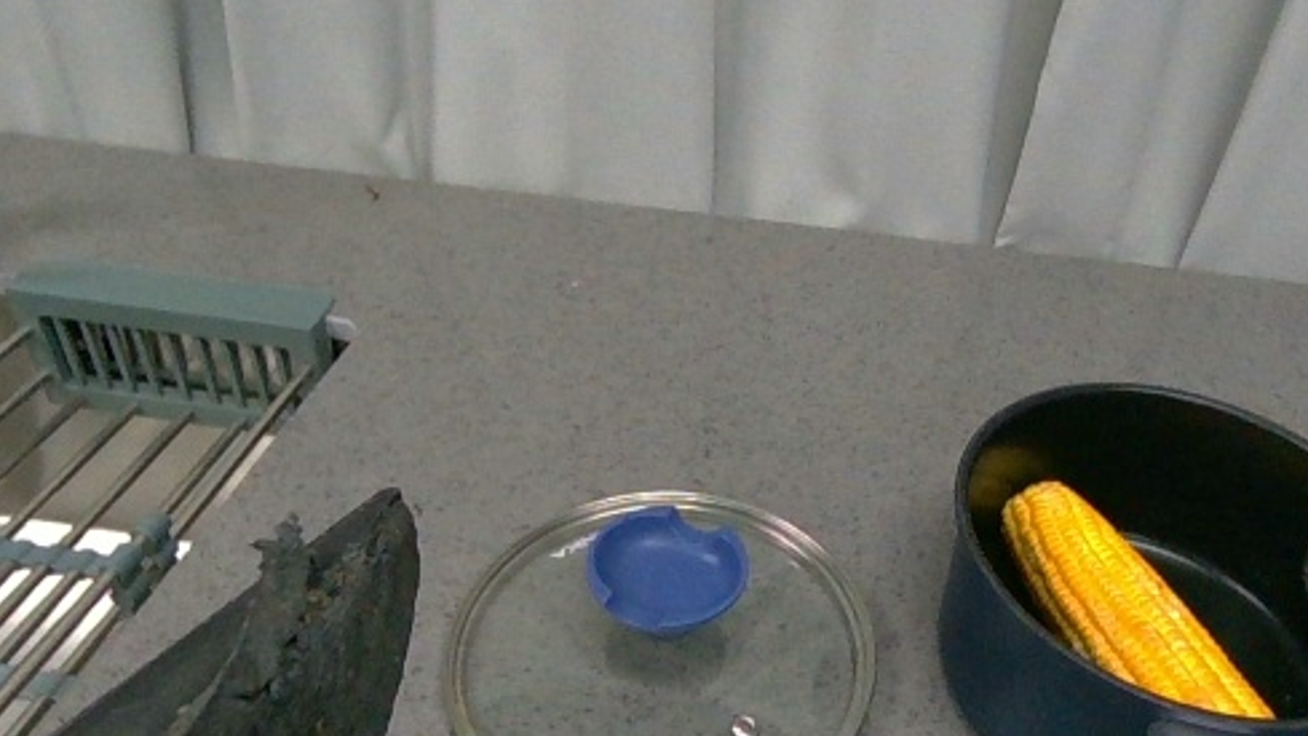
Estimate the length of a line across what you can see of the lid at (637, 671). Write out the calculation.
Real size ≈ 16.4 cm
Edges: (448, 671), (873, 671)
Size in pixels = 873 − 448 = 425 px
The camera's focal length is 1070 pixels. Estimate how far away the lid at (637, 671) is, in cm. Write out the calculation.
Depth = focal length × real size ÷ size in pixels = 1070 × 16.4 ÷ 425 = 41.3 cm
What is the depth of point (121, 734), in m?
0.067
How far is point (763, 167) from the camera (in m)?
0.726
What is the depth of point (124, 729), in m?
0.067
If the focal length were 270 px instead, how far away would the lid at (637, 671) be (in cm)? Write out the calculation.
Depth = focal length × real size ÷ size in pixels = 270 × 16.4 ÷ 425 = 10.4 cm
